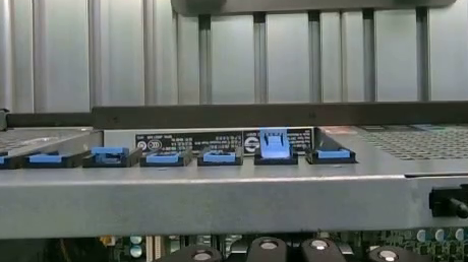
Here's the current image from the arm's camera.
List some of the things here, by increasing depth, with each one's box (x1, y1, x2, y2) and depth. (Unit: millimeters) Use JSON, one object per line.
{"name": "blue plastic clip", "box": [28, 153, 64, 163], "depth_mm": 139}
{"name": "black plastic holder", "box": [22, 151, 90, 170], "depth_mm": 140}
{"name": "blue plastic clip", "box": [202, 151, 237, 163], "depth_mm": 142}
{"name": "black plastic holder", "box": [254, 150, 298, 166], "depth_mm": 142}
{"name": "black plastic holder", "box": [305, 147, 357, 165], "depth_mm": 143}
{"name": "blue plastic clip", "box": [317, 148, 351, 159], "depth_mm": 143}
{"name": "black plastic holder", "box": [82, 148, 142, 169], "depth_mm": 149}
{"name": "blue plastic clip", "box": [259, 128, 292, 158], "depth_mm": 156}

